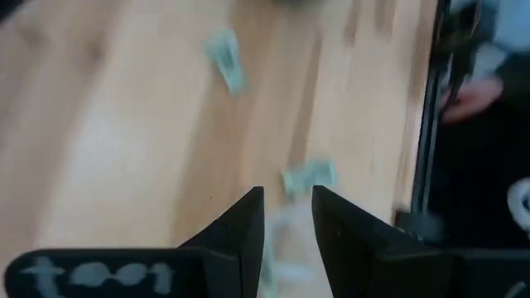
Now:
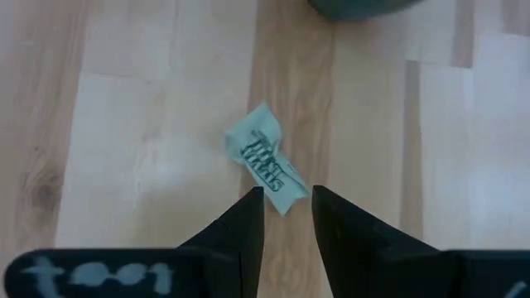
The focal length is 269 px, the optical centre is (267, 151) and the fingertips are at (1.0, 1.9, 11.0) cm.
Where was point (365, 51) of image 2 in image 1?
[293, 29]
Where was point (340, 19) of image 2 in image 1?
out of view
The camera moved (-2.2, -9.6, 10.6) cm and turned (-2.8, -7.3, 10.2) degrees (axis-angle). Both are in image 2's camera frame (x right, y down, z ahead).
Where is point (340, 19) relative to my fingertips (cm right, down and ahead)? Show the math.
Match in image 1: out of view, so can't triangulate
Depth by eye ≈ 14.3 cm
Right of the camera = (x − centre x) × depth / focal length = (340 − 267) × 14.3 / 269 = 3.9 cm
Down from the camera = (y − centre y) × depth / focal length = (19 − 151) × 14.3 / 269 = -7.0 cm
Offset = (right, down, depth) − fingertips = (3.9, -7.0, 14.3) − (1.0, 1.9, 11.0) = (2.9, -8.9, 3.3) cm
Between the fingers? no
